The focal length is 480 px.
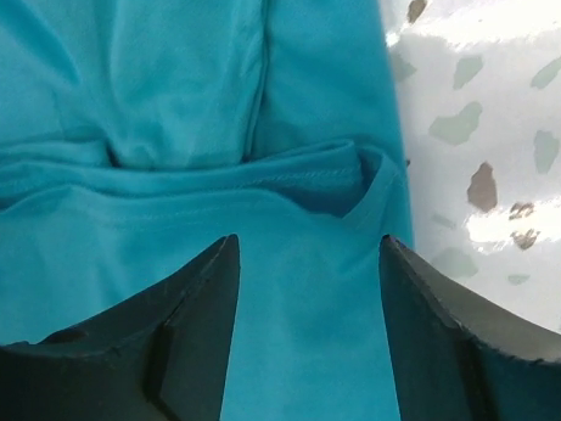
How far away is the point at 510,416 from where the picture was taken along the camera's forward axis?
0.054 metres

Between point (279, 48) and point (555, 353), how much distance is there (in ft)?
0.561

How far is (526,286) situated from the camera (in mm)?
202

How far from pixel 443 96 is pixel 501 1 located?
0.041 metres

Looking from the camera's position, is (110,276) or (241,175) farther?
(110,276)

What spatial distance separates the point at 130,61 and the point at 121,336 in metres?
0.162

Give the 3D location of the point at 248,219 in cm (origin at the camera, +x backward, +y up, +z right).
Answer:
(-20.5, -0.4, -1.3)

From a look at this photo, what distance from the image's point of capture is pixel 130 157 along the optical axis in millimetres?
216

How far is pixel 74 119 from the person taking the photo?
227 millimetres

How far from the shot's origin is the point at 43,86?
0.748 ft

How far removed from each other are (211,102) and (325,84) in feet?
0.160

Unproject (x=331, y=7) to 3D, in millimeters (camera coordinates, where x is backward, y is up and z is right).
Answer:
(-179, 78, 20)

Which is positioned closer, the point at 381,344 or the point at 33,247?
the point at 381,344

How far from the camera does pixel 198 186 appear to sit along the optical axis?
0.203m

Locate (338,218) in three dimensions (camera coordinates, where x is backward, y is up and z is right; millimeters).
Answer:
(-198, -3, 24)

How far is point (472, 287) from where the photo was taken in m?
0.208

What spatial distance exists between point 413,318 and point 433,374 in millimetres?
18

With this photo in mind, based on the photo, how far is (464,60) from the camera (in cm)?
18.3

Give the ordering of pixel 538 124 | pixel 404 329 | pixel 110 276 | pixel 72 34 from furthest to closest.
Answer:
pixel 110 276
pixel 72 34
pixel 538 124
pixel 404 329

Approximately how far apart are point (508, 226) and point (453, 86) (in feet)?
0.209

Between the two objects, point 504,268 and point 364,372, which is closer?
point 504,268

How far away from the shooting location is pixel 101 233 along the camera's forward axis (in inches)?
9.03

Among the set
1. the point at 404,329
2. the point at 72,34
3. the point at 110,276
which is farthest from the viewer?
the point at 110,276
